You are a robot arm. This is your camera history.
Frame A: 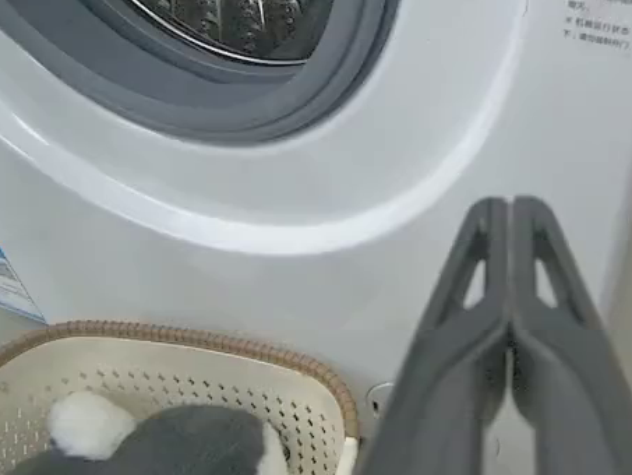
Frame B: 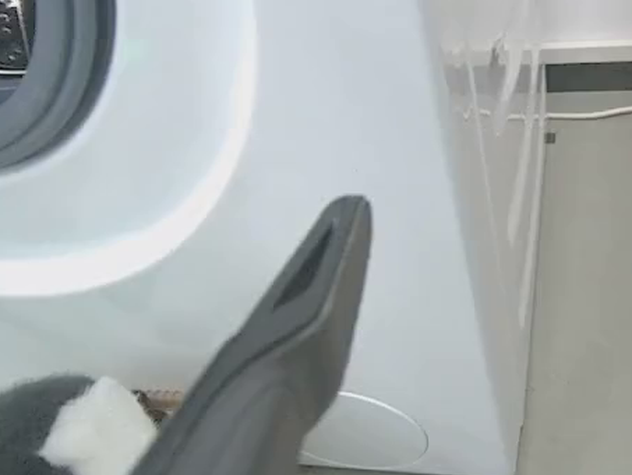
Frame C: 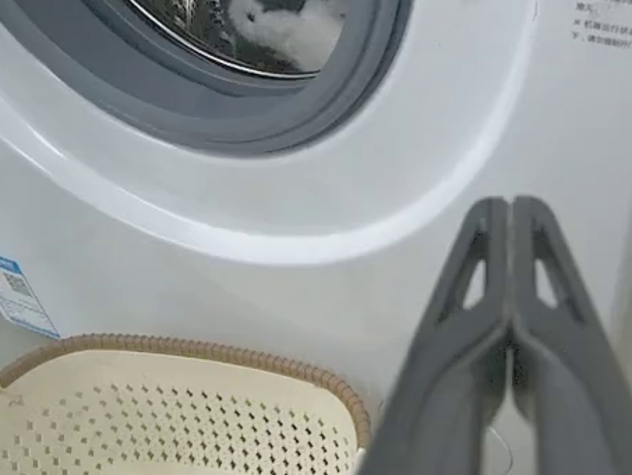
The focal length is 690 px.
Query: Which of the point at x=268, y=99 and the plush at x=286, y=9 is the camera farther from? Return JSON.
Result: {"result": "plush at x=286, y=9"}
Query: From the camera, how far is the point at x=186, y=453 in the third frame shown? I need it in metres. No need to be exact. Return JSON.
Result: {"result_m": 0.66}
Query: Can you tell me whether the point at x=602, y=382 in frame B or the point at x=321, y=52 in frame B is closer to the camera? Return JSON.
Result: {"result": "point at x=321, y=52 in frame B"}
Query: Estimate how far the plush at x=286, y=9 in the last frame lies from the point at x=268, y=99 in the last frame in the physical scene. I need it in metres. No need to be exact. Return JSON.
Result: {"result_m": 0.16}
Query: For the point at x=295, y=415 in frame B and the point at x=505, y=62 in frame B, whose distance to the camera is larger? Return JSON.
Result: {"result": "point at x=505, y=62 in frame B"}
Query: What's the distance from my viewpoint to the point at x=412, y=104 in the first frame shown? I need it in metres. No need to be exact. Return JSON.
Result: {"result_m": 0.37}
